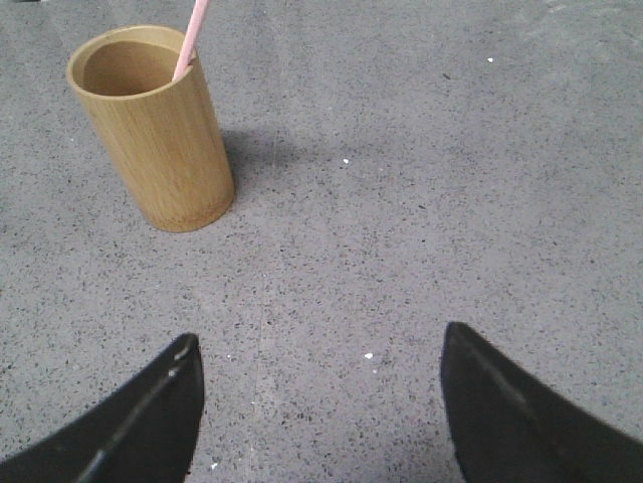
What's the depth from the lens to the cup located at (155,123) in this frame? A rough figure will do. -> 30 centimetres
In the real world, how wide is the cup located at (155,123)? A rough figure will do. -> 8 centimetres
